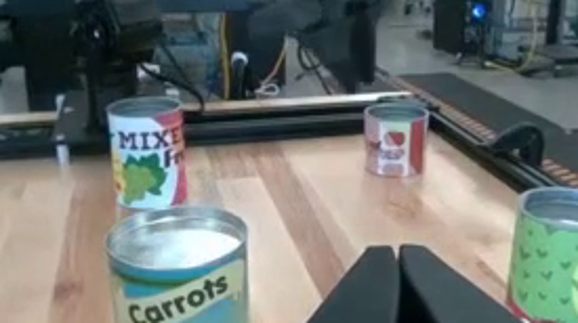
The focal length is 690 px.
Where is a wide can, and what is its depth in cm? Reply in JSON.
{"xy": [175, 248], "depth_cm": 31.9}
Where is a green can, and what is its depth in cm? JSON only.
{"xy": [570, 229], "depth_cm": 37.5}
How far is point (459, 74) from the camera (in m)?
4.77
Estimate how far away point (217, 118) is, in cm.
82.6
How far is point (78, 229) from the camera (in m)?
0.56
